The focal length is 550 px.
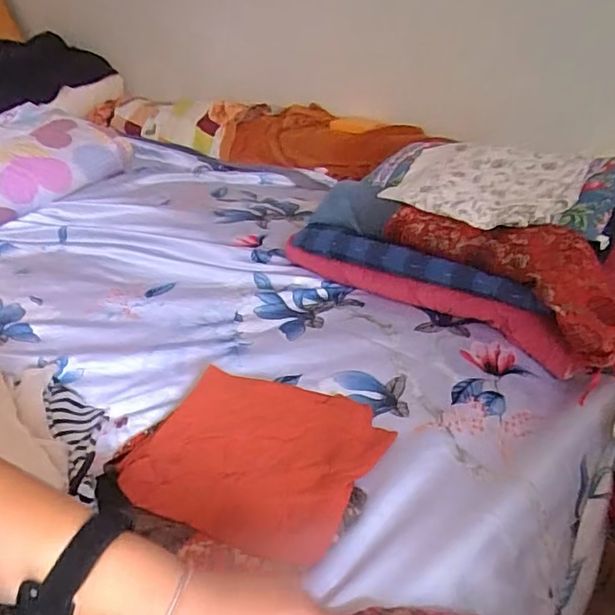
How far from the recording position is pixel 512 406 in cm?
66.8

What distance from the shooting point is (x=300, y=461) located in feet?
1.996

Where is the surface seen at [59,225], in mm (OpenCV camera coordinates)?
(-562, -186, 1254)

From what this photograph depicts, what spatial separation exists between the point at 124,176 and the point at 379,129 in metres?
0.670

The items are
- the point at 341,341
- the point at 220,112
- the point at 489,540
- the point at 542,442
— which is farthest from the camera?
the point at 220,112

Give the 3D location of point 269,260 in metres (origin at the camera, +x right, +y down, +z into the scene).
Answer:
(-0.072, -0.089, 1.048)

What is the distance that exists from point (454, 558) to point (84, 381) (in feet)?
1.832

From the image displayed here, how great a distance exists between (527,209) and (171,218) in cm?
75.2

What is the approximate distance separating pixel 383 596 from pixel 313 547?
0.249 feet

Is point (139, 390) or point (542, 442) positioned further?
point (139, 390)

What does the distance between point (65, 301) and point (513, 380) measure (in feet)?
2.447

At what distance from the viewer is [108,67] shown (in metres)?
1.781

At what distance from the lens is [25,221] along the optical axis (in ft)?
4.283

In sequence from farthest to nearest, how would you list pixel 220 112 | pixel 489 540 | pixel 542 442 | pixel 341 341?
1. pixel 220 112
2. pixel 341 341
3. pixel 542 442
4. pixel 489 540

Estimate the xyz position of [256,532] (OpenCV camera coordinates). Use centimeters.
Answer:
(-5.0, 22.1, 54.4)

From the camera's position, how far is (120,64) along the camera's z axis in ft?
5.760

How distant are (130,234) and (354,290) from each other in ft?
1.748

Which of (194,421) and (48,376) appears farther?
(48,376)

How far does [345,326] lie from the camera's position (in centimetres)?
82.8

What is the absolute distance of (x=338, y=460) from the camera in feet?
1.951

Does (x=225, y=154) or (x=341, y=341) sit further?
(x=225, y=154)

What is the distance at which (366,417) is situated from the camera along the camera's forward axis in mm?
659

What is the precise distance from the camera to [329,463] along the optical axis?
1.948 feet
